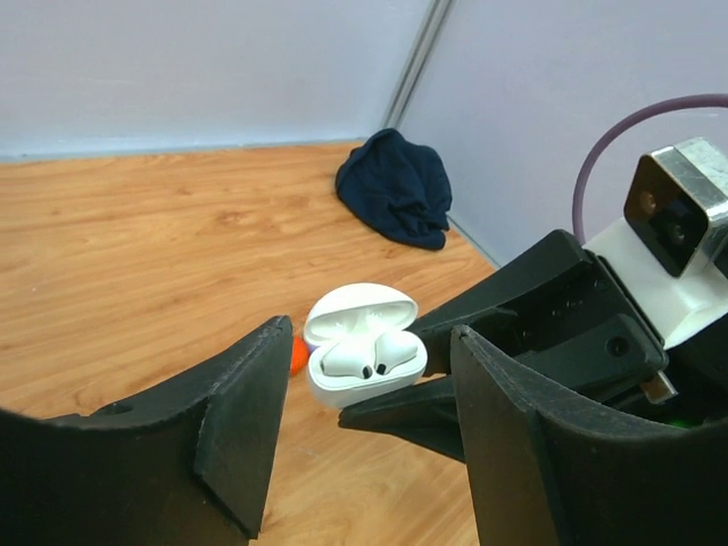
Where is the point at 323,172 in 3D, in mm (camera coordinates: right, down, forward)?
(-80, -177, 751)

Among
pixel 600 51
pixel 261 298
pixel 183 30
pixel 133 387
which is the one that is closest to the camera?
pixel 133 387

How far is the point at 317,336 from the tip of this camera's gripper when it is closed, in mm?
30

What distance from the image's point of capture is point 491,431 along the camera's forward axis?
0.10m

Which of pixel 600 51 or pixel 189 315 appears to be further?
pixel 600 51

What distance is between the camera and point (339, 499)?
1.259 ft

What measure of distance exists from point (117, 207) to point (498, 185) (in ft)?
1.97

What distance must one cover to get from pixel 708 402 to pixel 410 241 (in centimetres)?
48.2

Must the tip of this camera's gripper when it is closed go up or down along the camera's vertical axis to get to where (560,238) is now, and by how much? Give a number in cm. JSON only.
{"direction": "up", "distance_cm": 3.6}

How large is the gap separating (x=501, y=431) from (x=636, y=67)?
0.68 metres

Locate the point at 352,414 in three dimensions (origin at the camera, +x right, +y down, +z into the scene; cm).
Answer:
(-0.8, 5.5, 17.8)

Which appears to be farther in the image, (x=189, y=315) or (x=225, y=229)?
(x=225, y=229)

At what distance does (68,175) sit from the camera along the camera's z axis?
0.54 metres

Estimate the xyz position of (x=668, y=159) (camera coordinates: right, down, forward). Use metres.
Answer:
(0.112, -0.044, 0.166)

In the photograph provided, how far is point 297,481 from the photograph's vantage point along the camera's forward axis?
382 mm

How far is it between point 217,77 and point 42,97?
0.714ft

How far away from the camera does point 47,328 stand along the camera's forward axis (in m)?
0.40

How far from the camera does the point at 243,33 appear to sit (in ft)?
2.01

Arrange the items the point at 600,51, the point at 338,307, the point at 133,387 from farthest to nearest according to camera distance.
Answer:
the point at 600,51
the point at 133,387
the point at 338,307

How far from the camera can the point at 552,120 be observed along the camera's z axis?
69.7 centimetres

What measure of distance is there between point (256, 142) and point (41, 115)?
0.997ft

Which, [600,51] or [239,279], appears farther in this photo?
[600,51]

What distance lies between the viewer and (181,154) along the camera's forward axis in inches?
25.42

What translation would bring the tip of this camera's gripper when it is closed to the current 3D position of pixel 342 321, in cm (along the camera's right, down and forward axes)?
(-1.0, -0.1, 2.4)

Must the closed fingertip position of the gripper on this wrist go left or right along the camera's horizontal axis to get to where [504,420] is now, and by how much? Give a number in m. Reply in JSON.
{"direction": "right", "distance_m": 0.028}

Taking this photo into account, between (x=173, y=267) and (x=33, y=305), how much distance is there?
5.22 inches

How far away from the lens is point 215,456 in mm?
83
